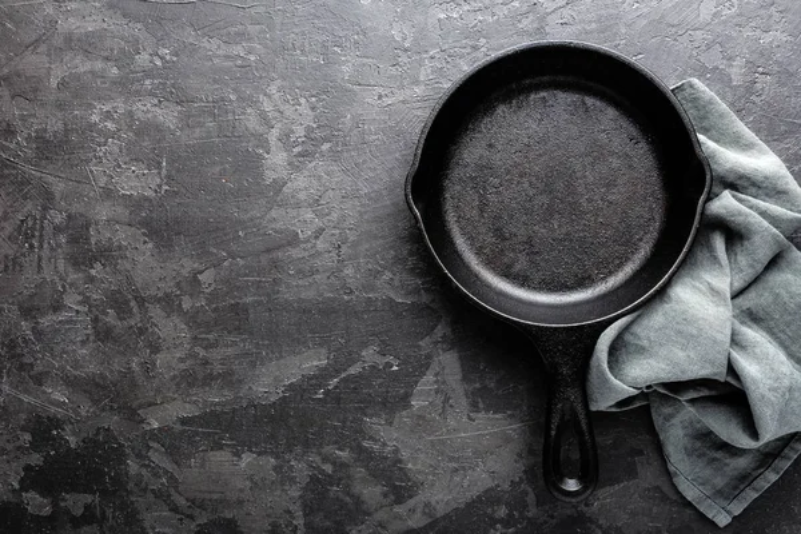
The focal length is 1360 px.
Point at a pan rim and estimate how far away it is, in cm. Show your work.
Pixel: (632, 67)
Endpoints: (410, 166), (709, 190)
Size in pixels = sqrt((709 - 410)^2 + (190 - 166)^2) = 300 px
Actual size ≈ 20.0 cm
Distance = focal length * actual size / size in pixels = 1360 * 20.0 / 300 = 90.7 cm
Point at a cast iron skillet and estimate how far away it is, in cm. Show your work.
Pixel: (558, 210)
Endpoints: (550, 42), (570, 498)
Size in pixels = sqrt((570 - 550)^2 + (498 - 42)^2) = 456 px
Actual size ≈ 32.2 cm
Distance = focal length * actual size / size in pixels = 1360 * 32.2 / 456 = 96.0 cm
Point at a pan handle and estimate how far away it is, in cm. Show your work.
Pixel: (568, 410)
Endpoints: (565, 329), (572, 501)
Size in pixels = sqrt((572 - 565)^2 + (501 - 329)^2) = 172 px
Actual size ≈ 11.7 cm
Distance = focal length * actual size / size in pixels = 1360 * 11.7 / 172 = 92.5 cm
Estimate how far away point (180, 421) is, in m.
0.986
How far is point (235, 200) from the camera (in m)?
0.983
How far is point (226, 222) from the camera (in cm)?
98.3
